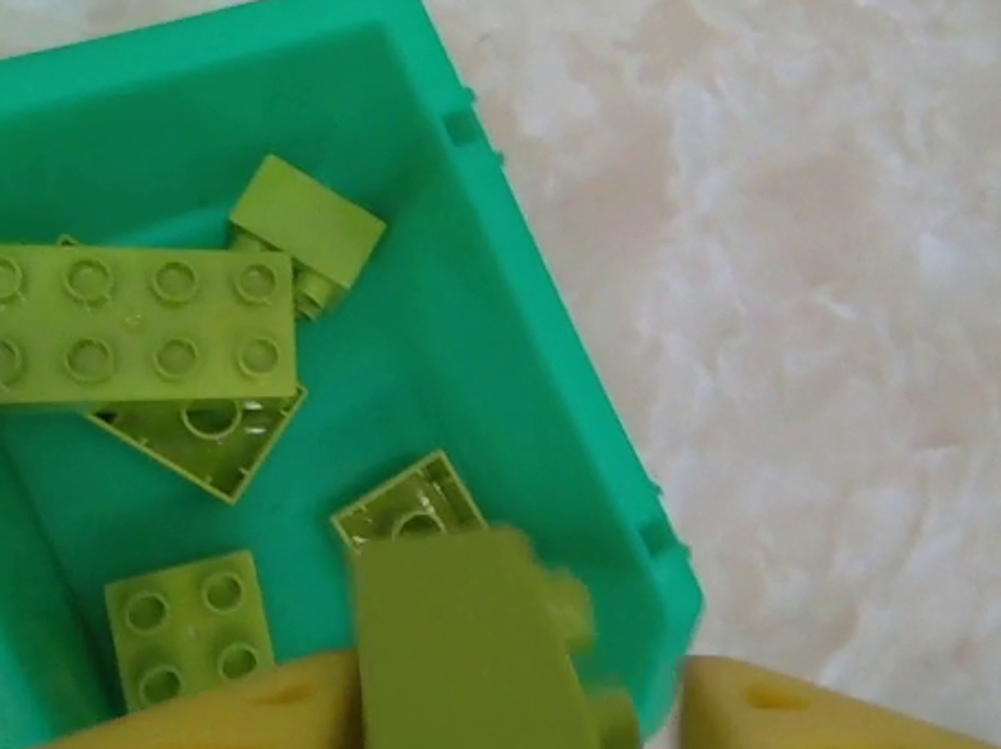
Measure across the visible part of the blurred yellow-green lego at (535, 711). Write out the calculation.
Physical span ≈ 2.5 cm
Edge pixels: (365, 722), (632, 706)
Span in the image = sqrt((632 - 365)^2 + (722 - 706)^2) = 267 px
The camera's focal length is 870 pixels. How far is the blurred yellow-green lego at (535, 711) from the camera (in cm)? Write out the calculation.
Depth = focal length * physical span / span in the image = 870 * 2.5 / 267 = 8.1 cm
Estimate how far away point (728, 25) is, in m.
0.293
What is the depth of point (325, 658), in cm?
8.7
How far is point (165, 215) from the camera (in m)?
0.214
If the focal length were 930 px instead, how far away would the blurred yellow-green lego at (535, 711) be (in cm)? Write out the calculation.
Depth = focal length * physical span / span in the image = 930 * 2.5 / 267 = 8.7 cm
